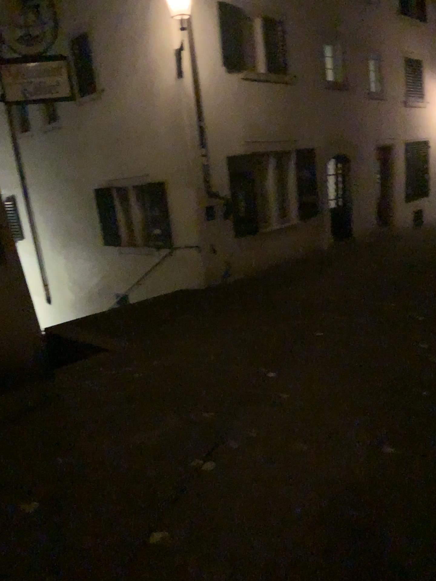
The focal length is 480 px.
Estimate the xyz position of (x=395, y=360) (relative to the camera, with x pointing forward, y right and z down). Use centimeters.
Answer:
(476, 176, 76)

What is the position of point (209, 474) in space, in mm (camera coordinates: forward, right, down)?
(3092, -52, 1222)

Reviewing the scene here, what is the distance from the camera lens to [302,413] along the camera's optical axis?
390 cm

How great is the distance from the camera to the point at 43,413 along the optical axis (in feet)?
13.8

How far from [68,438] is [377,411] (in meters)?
2.40

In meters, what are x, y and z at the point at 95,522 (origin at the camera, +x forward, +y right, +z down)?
(2.64, -0.67, 1.31)

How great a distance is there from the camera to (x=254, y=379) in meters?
4.80

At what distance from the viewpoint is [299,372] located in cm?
485

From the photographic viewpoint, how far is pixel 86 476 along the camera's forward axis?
3113 millimetres

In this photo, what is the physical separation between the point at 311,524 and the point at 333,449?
0.85m

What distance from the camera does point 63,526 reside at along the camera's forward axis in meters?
2.61

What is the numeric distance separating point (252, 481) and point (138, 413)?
1489mm

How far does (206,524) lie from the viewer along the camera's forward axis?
2578mm

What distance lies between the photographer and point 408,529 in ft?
7.67

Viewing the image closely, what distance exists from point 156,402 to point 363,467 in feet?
6.69

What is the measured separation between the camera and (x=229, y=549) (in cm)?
236
